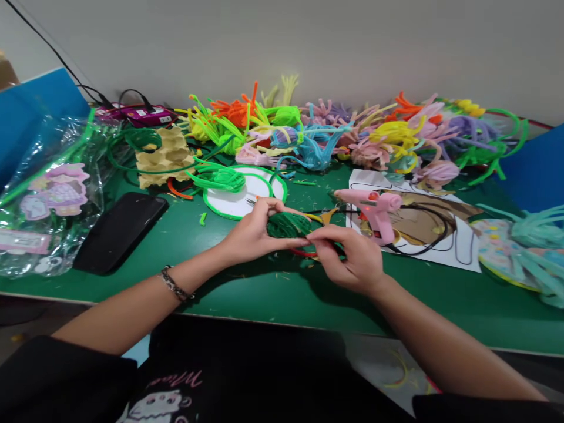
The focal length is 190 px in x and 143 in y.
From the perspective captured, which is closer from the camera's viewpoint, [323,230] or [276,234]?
[323,230]

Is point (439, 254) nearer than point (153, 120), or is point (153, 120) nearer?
point (439, 254)

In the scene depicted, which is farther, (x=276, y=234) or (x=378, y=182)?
(x=378, y=182)

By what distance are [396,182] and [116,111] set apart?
2.296ft

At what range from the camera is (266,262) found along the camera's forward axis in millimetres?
273

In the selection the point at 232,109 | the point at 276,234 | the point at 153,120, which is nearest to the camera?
the point at 276,234

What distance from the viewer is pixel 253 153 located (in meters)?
0.353

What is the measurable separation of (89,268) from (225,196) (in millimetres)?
240

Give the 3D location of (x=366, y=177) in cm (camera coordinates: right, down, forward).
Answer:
(16.2, -9.0, 40.1)

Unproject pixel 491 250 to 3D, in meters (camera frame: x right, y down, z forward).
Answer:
(0.333, 0.085, 0.362)

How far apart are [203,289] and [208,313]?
35 millimetres

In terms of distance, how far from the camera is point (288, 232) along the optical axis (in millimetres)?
208

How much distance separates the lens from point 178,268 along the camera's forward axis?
0.193 metres

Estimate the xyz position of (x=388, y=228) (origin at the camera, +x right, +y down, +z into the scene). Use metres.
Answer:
(0.155, 0.034, 0.308)

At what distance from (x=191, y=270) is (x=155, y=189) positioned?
0.234 metres

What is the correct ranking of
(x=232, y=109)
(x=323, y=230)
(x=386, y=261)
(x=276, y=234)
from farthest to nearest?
(x=232, y=109) > (x=386, y=261) > (x=276, y=234) > (x=323, y=230)

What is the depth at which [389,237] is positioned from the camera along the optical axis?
31.1 centimetres

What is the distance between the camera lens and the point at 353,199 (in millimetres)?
319

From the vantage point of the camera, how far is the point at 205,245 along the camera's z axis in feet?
0.873

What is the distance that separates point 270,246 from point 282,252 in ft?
0.273

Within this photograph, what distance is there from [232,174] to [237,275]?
0.201 m

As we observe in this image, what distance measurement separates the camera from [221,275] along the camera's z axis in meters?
0.248

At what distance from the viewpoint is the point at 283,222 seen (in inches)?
8.11
